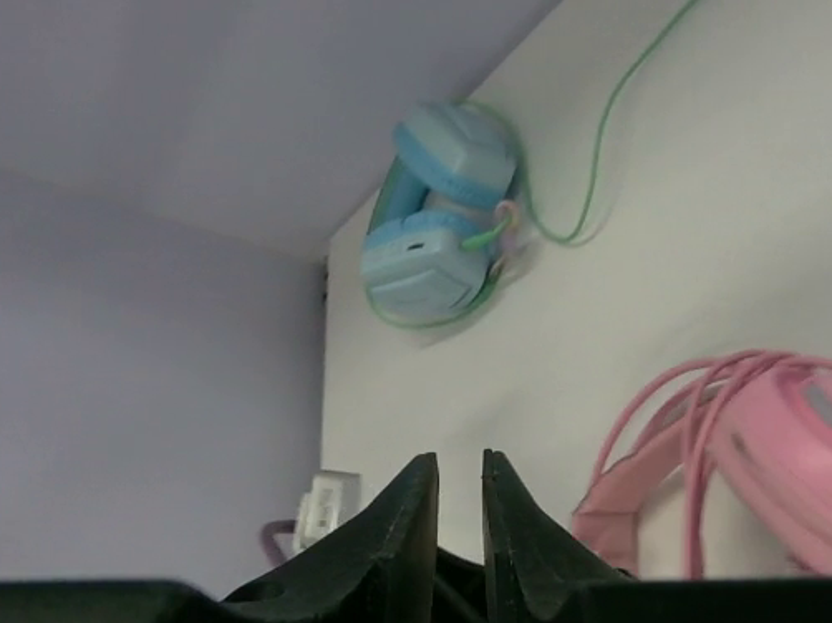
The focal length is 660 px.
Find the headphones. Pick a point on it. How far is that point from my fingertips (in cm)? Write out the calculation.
Where the fingertips would meet: pixel (459, 470), depth ≈ 14.9 cm
Headphones: pixel (430, 252), depth ≈ 48.1 cm
Forward = object depth - fingertip depth = 48.1 - 14.9 = 33.2 cm
Right of the fingertips ≈ -3.3 cm
Down from the fingertips ≈ -11.7 cm
Total distance = √(forward² + right² + down²) = √(33.2² + (-3.3)² + (-11.7)²) = 35.4 cm
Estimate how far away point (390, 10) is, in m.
0.55
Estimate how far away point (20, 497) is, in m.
0.62
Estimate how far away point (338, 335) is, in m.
0.77
